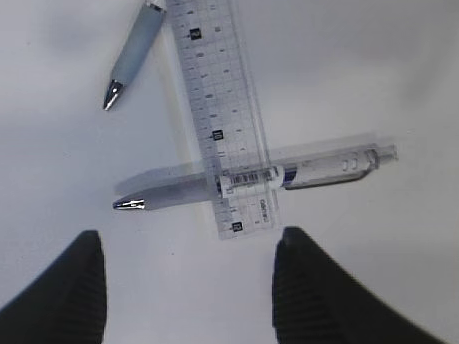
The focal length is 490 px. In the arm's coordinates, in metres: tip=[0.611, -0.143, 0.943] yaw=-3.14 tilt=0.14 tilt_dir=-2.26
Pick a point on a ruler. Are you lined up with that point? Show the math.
Ruler: pixel (216, 89)
Spot straight below the gripper: (159, 107)
Offset right in the image: about 0.027 m
Offset up in the image: about 0.011 m
Image right, in the arm's axes = (cos(yaw), sin(yaw)) = (cos(-3.14), sin(-3.14)) = (-1.000, -0.002)
Image up, in the arm's axes = (-sin(yaw), cos(yaw)) = (0.002, -1.000)
Move = offset right * image right + offset up * image up = 0.027 * (-1.000, -0.002) + 0.011 * (0.002, -1.000) = (-0.027, -0.011) m
New position = tip + move = (0.611, -0.143) + (-0.027, -0.011) = (0.584, -0.154) m
Distance to move = sqrt((-0.027)^2 + (-0.011)^2) = 0.029 m
Lined up (within 0.02 m)? 0.029 >= 0.02, so no
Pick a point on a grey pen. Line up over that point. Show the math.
Grey pen: pixel (170, 191)
Spot straight below the gripper: (159, 107)
Offset right in the image: about 0.004 m
Offset up in the image: about -0.041 m
Image right, in the arm's axes = (cos(yaw), sin(yaw)) = (cos(-3.14), sin(-3.14)) = (-1.000, -0.002)
Image up, in the arm's axes = (-sin(yaw), cos(yaw)) = (0.002, -1.000)
Move = offset right * image right + offset up * image up = 0.004 * (-1.000, -0.002) + (-0.041) * (0.002, -1.000) = (-0.004, 0.041) m
New position = tip + move = (0.611, -0.143) + (-0.004, 0.041) = (0.607, -0.102) m
Distance to move = sqrt((-0.004)^2 + 0.041^2) = 0.041 m
Lined up before the move (within 0.02 m)? 0.041 >= 0.02, so no
